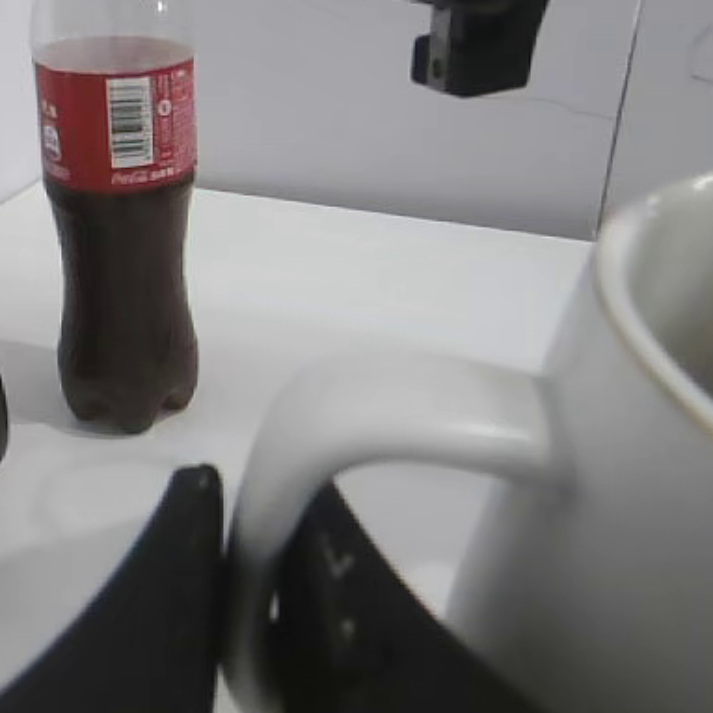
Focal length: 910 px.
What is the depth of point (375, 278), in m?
0.543
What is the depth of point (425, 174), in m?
0.657
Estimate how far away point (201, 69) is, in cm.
68.0
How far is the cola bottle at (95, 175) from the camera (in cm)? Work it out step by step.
Physical size ≈ 5.9 cm
Edges: (43, 178), (194, 172)
Size in the image = sqrt((194 - 43)^2 + (178 - 172)^2) = 151 px
Distance = focal length * physical size / size in the image = 910 * 5.9 / 151 = 35.6 cm
